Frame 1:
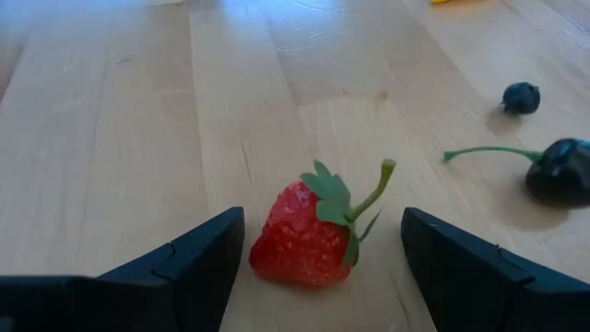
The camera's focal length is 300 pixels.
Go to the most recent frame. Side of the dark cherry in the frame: right.
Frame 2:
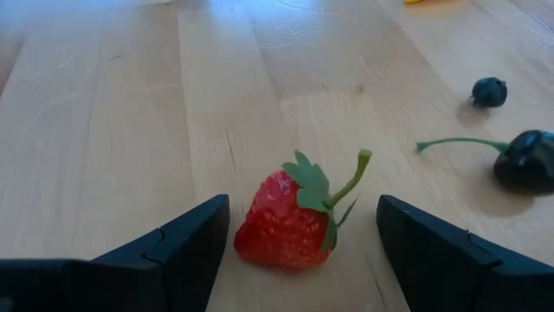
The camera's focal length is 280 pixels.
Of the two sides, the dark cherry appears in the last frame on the right.
